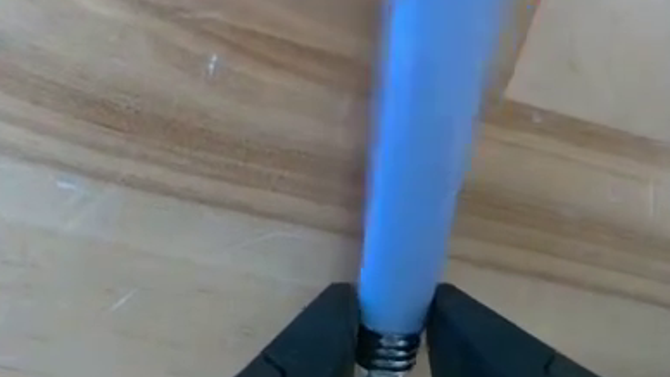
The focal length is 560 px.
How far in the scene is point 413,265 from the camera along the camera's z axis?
9.3 centimetres

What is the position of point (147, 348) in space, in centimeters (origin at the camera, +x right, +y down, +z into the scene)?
(-3.6, 3.1, 10.8)

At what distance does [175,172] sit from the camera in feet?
0.320

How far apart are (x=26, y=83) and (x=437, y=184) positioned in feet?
0.224

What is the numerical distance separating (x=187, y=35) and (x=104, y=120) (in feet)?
0.066

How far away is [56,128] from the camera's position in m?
0.095

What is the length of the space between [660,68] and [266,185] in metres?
0.069

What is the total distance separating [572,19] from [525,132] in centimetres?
1.9

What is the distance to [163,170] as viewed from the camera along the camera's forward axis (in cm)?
9.7

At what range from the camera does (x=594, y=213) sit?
0.333 feet

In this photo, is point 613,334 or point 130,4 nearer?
point 130,4

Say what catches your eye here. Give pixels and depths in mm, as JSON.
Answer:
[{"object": "spoon", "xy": [423, 120], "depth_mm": 85}]

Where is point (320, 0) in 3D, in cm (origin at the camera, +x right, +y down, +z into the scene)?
(-0.2, -2.9, 9.0)

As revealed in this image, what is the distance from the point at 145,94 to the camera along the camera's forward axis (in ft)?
0.307

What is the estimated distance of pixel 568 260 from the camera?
10.4 cm

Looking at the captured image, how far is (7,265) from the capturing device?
10.2 cm
